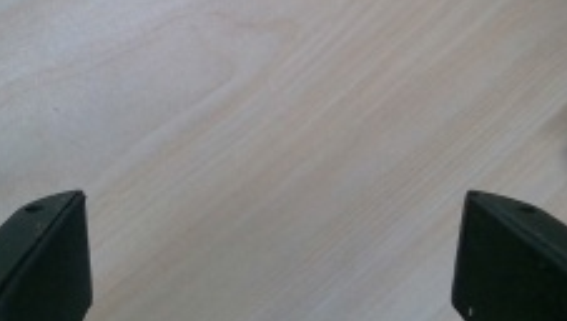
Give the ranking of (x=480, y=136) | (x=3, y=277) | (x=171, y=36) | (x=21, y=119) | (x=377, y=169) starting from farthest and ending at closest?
(x=480, y=136)
(x=377, y=169)
(x=171, y=36)
(x=21, y=119)
(x=3, y=277)

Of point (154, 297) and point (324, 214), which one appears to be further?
point (324, 214)

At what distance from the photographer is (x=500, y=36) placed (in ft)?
0.827

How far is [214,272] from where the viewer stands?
190 mm

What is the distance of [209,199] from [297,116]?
47 millimetres

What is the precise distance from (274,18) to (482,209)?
13.4 centimetres

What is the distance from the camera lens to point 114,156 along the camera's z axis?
180mm

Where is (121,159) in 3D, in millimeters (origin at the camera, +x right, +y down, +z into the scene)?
(-55, 0, 181)

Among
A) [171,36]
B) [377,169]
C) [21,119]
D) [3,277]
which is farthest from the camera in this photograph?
[377,169]

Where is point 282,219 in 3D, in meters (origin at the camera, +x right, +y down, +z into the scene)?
(-0.001, 0.022, 0.202)

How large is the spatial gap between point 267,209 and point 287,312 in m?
0.039

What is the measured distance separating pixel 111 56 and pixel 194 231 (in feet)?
0.220

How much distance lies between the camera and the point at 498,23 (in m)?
0.252

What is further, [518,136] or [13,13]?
[518,136]

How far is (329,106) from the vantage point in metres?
0.215

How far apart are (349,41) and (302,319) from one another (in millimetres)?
109

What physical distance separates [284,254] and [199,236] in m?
0.033

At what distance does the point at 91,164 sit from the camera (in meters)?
0.177

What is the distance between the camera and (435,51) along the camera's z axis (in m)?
0.237

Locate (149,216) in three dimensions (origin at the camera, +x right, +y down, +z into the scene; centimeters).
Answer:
(-4.6, 1.9, 18.3)

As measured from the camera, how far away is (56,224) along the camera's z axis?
8.2 cm

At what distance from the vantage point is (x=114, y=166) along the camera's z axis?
18.0 centimetres

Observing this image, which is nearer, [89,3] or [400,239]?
[89,3]
